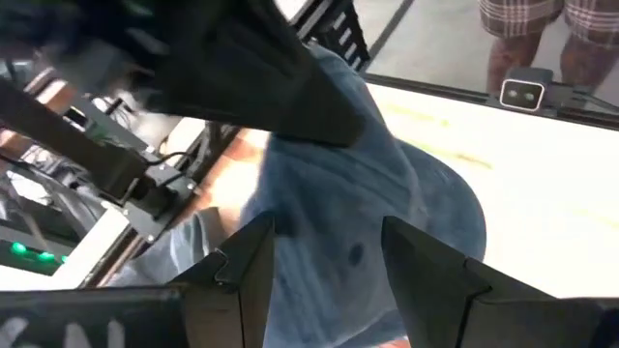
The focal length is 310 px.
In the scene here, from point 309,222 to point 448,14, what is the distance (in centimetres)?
204.0

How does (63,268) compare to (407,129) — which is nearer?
(407,129)

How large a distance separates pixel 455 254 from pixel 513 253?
0.32 meters

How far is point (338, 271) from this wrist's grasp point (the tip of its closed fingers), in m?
0.02

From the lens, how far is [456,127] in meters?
0.43

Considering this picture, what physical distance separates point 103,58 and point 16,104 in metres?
0.39

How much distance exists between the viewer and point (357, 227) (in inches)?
4.87

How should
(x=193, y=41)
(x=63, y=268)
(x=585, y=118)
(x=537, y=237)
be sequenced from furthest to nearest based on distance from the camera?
(x=63, y=268)
(x=585, y=118)
(x=537, y=237)
(x=193, y=41)

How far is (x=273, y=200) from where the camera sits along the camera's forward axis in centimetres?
11.4

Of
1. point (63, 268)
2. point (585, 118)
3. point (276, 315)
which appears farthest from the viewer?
point (63, 268)

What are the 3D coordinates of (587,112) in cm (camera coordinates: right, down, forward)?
(32.3, -7.6, 36.3)

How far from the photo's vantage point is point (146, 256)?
1.662 ft

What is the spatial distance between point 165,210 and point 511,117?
0.55 metres

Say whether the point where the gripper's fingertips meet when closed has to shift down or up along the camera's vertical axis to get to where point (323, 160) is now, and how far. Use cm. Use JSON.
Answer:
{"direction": "up", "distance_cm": 2.5}

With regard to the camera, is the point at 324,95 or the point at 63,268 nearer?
the point at 324,95

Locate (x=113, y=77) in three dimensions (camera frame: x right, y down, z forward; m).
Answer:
(-0.053, -0.026, 0.082)

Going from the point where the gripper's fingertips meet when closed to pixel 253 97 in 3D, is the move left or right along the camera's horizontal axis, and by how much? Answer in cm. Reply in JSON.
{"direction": "left", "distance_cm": 2.9}

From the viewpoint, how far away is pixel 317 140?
120 mm

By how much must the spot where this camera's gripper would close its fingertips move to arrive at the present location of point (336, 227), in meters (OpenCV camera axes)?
(-0.001, 0.000, 0.011)

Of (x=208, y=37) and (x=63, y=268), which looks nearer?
(x=208, y=37)

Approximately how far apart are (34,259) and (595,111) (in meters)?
2.26

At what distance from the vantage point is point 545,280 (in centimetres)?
30.7

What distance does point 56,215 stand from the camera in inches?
67.04

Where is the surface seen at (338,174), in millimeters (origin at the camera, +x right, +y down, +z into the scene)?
(11, -1, 123)

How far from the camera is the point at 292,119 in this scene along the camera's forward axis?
112mm

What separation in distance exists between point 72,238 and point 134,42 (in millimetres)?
1991

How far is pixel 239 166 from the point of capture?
569 millimetres
